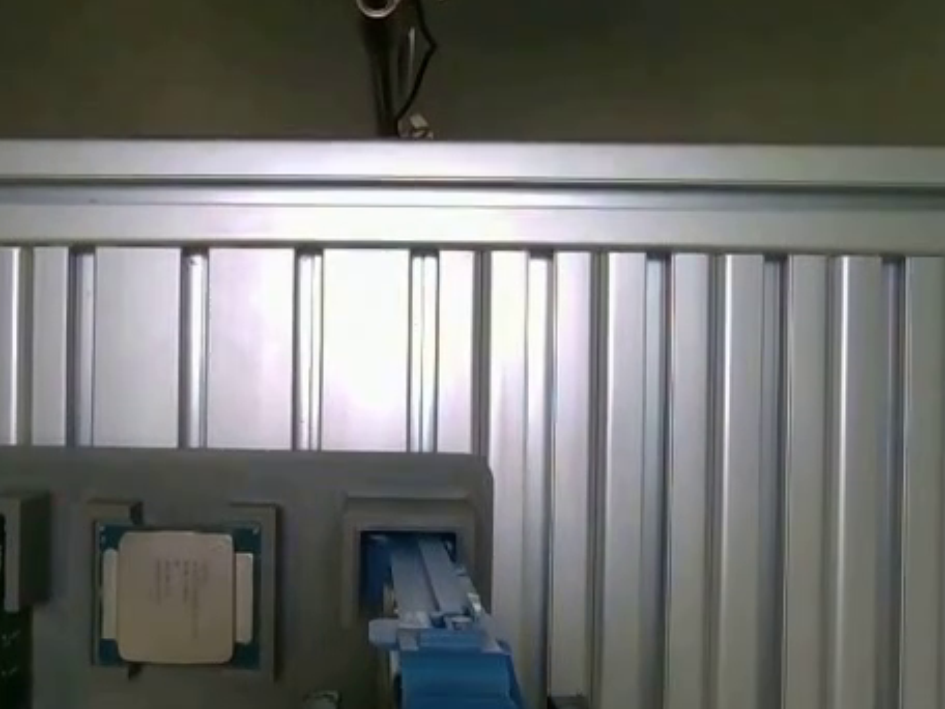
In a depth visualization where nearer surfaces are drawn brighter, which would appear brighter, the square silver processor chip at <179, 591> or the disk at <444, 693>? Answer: the disk
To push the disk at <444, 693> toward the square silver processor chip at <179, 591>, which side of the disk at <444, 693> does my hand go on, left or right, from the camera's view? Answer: right
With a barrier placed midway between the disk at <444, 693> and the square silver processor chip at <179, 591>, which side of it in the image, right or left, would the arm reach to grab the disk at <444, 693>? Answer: right
